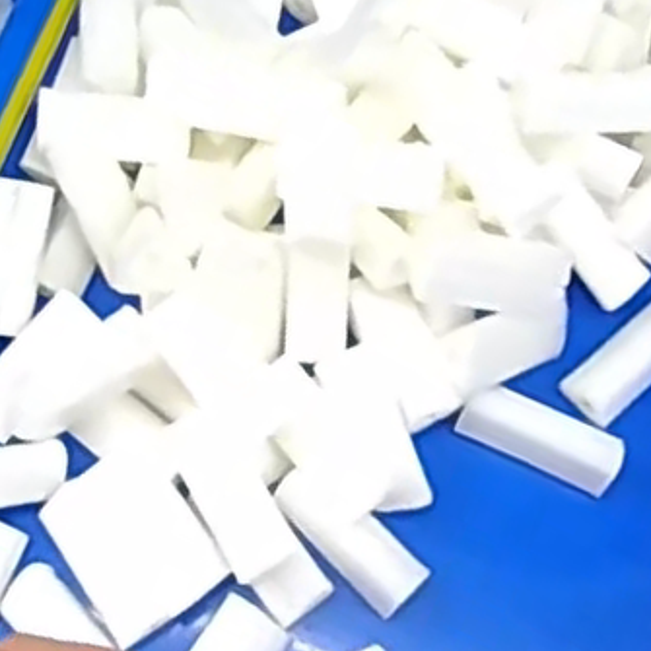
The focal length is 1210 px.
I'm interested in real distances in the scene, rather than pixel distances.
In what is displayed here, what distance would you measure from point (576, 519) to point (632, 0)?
16.1cm

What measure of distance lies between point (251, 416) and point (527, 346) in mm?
83

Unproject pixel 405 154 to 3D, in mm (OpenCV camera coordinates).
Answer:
(23, -49, 349)

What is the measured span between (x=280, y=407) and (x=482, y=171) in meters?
0.089

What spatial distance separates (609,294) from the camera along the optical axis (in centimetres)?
35.9

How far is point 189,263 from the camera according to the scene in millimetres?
325

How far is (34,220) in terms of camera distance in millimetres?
349

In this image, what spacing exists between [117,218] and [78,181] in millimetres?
15

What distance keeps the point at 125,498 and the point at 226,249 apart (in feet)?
0.239

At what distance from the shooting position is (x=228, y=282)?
32.8 cm

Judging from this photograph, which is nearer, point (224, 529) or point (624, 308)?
point (224, 529)

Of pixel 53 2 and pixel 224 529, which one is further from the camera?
pixel 53 2

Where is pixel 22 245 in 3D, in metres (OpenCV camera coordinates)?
(-0.088, -0.023, 0.348)

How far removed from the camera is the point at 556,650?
1.119 ft

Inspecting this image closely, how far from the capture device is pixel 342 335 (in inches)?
13.63

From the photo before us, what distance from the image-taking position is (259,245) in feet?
1.090

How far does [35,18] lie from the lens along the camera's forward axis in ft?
1.189

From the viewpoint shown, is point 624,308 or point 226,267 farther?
point 624,308

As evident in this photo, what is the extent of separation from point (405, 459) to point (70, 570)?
0.097m

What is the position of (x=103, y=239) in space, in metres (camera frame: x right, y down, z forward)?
(-0.064, -0.025, 0.345)

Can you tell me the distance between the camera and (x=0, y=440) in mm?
339
